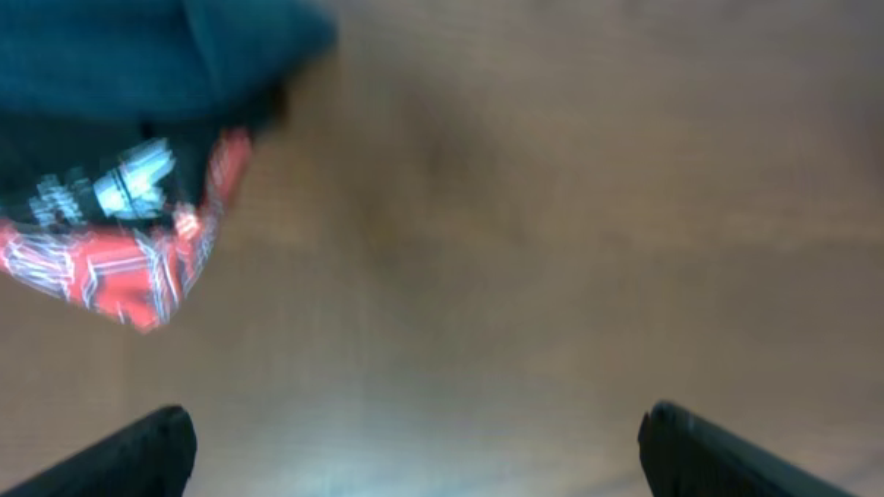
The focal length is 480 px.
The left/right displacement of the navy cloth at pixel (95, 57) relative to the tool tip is 0.190 m to the left.
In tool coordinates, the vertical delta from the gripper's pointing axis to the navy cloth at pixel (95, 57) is 0.058 m up.
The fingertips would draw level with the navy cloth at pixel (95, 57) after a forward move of 0.229 m.
